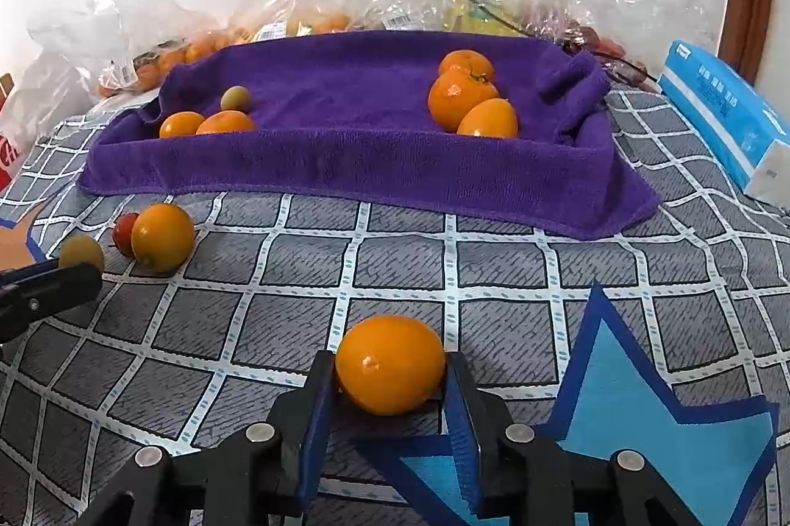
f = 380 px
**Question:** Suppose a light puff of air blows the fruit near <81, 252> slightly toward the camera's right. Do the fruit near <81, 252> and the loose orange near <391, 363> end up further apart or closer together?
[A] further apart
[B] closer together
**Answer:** B

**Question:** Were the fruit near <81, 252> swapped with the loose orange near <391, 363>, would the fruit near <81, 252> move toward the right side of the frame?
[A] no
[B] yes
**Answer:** B

